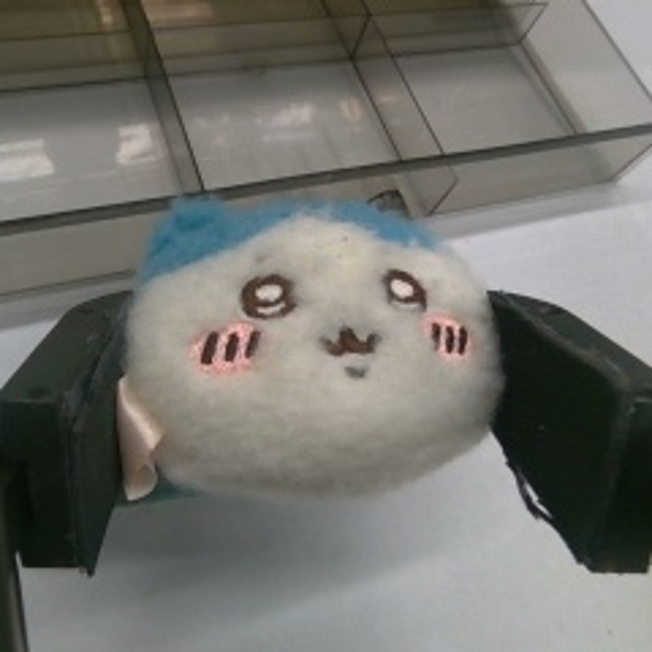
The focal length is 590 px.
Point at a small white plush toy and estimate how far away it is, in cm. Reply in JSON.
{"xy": [313, 359], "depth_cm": 7.3}
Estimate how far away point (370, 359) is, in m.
0.074
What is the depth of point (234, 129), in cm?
18.4
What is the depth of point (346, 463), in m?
0.072
